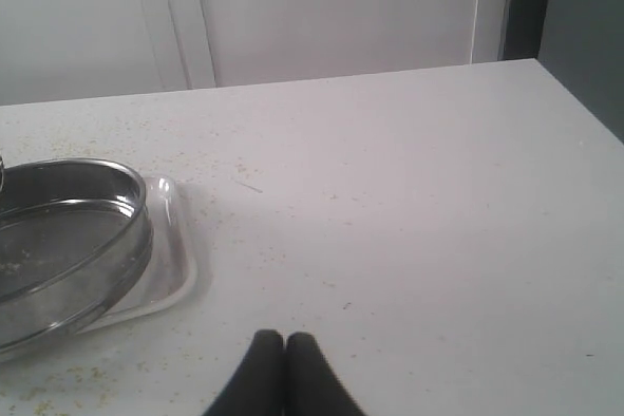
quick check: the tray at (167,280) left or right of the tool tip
The answer is left.
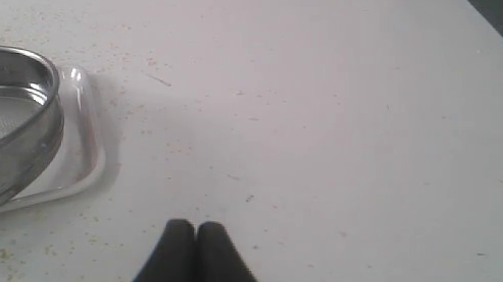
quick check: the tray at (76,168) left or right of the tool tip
The answer is left.
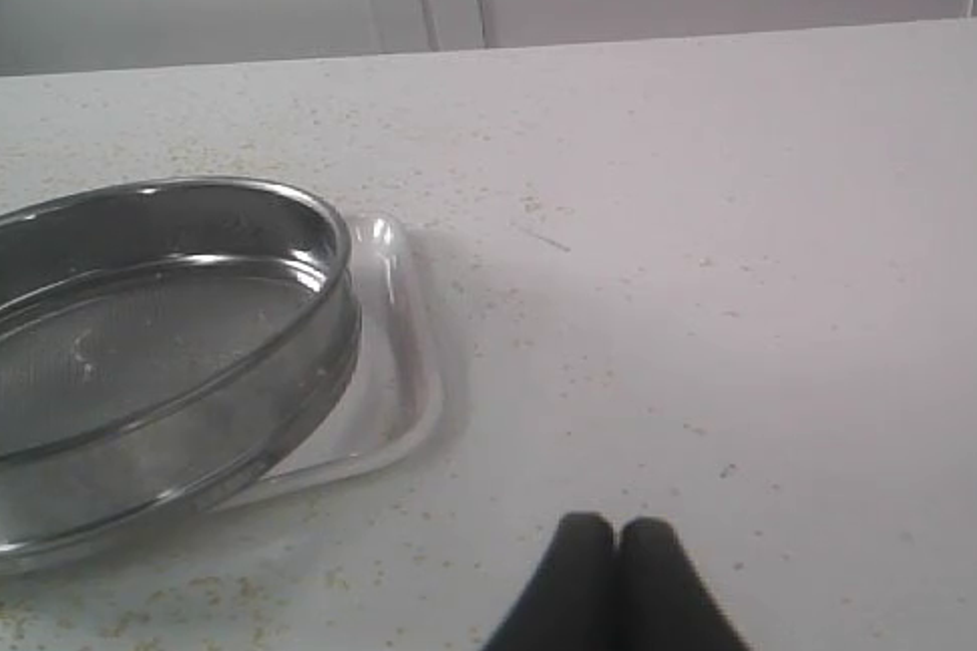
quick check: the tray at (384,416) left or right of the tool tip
The answer is left.
